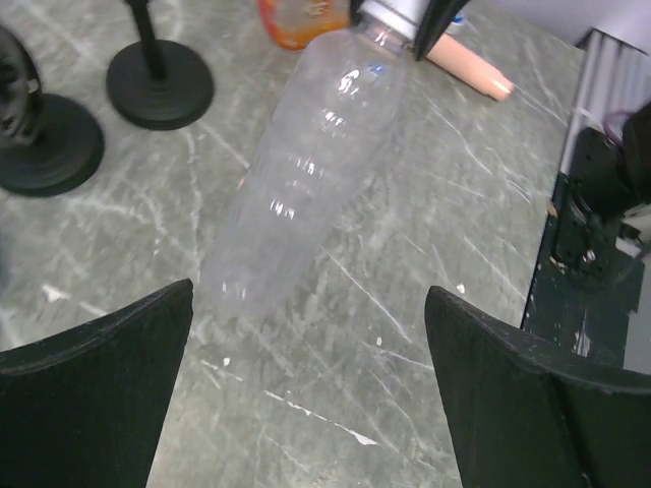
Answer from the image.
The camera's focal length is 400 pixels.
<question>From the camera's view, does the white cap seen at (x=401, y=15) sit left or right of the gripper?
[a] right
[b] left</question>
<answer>a</answer>
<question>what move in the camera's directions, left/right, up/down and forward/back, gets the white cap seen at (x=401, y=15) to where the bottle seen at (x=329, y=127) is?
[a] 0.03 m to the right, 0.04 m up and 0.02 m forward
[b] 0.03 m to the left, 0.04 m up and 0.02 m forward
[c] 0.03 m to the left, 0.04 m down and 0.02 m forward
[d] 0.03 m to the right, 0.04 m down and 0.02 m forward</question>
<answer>c</answer>
